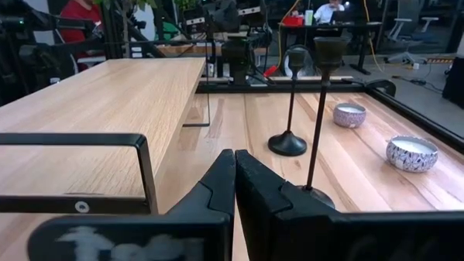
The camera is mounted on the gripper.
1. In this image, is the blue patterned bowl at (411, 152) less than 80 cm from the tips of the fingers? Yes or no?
Yes
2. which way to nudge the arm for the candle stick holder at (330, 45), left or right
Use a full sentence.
The side of the gripper that the candle stick holder at (330, 45) is on is the right.
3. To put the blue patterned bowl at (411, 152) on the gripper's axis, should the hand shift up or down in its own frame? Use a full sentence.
In the gripper's own frame, the vertical direction toward the blue patterned bowl at (411, 152) is down.
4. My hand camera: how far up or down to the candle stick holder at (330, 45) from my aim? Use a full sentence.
Seen from the wrist camera, the candle stick holder at (330, 45) sits off the gripper axis vertically, at 4.0 cm up.
